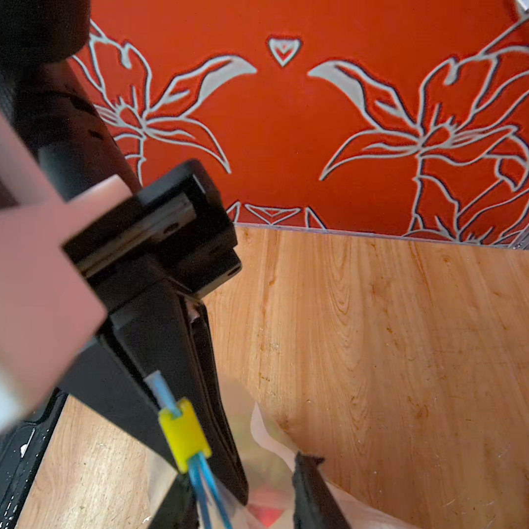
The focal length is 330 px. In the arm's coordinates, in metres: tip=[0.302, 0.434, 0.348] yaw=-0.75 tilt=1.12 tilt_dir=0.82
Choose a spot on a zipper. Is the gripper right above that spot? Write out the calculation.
Zipper: pixel (202, 491)
Where the gripper would land: (242, 490)
Error right in the image ≈ -0.011 m
Error up in the image ≈ -0.005 m
Image right, in the arm's axes = (cos(yaw), sin(yaw)) = (cos(-0.75), sin(-0.75)) = (0.732, -0.682)
Image up, in the arm's axes = (-sin(yaw), cos(yaw)) = (0.682, 0.732)
Move = error right * image right + error up * image up = -0.011 * (0.732, -0.682) + (-0.005) * (0.682, 0.732) = (-0.011, 0.004) m
Goal = tip + move = (0.302, 0.434) + (-0.011, 0.004) = (0.291, 0.438) m
Length of the move = sqrt((-0.011)^2 + 0.004^2) = 0.012 m
Lined up (within 0.02 m)? 0.012 < 0.02, so yes
